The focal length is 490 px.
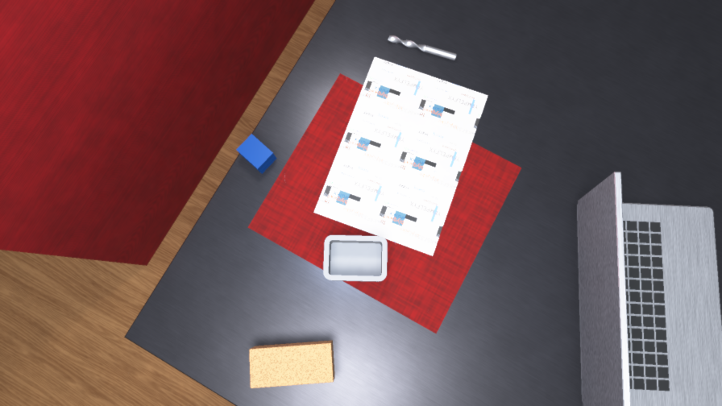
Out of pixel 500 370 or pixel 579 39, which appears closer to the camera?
pixel 500 370

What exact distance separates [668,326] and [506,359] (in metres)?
0.260

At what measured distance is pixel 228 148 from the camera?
157.4 cm

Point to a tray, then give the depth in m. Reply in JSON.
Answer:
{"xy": [355, 258], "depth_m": 0.808}

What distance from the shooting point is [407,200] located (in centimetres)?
82.6

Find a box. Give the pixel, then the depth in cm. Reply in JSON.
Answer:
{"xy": [292, 364], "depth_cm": 74.1}

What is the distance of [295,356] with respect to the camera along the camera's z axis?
0.743 meters

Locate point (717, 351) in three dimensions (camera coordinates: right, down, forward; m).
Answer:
(0.558, 0.233, 0.769)

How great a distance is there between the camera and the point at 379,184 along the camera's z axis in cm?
83.2

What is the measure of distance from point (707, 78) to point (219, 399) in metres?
1.418

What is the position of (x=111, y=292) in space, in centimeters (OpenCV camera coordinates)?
(-76.0, 27.1, 149.8)

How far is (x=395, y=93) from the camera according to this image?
2.820ft

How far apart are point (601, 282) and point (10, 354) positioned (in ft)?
5.334

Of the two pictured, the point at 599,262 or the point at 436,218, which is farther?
the point at 436,218

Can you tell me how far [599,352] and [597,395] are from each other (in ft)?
0.208

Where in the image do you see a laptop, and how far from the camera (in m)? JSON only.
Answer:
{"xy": [654, 302], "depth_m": 0.782}

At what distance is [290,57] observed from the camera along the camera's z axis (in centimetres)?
162.6

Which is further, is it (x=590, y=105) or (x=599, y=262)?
(x=590, y=105)

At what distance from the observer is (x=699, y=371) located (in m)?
0.764

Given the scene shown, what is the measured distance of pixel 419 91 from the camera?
860mm
